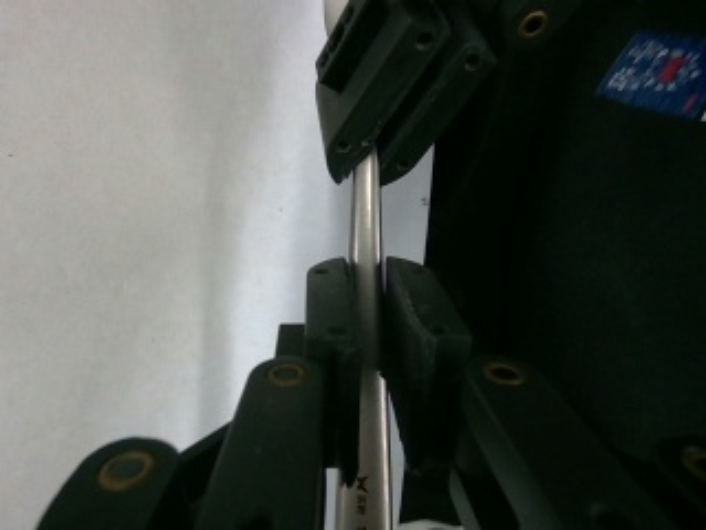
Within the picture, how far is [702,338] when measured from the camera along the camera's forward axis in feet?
0.683

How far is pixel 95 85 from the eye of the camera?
147 mm

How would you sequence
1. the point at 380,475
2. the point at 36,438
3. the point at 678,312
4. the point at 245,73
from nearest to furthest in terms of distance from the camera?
the point at 380,475 → the point at 36,438 → the point at 245,73 → the point at 678,312

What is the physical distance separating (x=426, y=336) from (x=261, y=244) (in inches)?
3.99

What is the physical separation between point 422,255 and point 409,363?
10.4 cm

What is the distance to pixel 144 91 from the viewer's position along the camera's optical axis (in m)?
0.152

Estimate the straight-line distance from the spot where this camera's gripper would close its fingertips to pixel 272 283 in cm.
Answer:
5.7

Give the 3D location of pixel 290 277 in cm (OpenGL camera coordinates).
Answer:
(-2.2, -0.4, -16.3)

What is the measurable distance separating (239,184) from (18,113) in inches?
2.75

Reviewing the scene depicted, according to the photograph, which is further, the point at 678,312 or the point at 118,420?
the point at 678,312

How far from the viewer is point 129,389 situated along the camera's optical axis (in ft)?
0.482

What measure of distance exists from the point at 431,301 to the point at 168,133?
0.116 metres

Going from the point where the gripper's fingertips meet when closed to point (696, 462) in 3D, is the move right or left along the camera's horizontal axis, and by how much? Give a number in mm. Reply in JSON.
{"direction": "right", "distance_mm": 37}

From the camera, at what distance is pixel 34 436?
0.454 ft

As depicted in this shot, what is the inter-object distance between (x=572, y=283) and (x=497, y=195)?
0.180ft

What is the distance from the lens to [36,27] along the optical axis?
14.3cm

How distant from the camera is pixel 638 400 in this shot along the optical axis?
0.207 meters

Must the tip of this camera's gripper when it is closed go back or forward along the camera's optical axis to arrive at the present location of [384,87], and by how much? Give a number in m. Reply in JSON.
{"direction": "back", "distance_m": 0.034}

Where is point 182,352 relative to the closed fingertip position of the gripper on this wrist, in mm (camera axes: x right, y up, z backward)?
(-59, -21, -38)

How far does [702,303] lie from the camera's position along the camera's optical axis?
210 mm

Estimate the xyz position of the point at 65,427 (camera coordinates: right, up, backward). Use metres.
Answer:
(-0.088, -0.050, -0.141)

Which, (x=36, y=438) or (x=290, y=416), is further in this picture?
(x=36, y=438)

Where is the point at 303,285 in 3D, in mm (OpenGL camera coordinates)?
(-17, -7, -164)

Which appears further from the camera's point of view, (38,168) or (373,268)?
(38,168)

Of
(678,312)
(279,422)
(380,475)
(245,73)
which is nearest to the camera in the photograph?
(279,422)

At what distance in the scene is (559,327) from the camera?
217 mm

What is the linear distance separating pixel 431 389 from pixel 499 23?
0.201ft
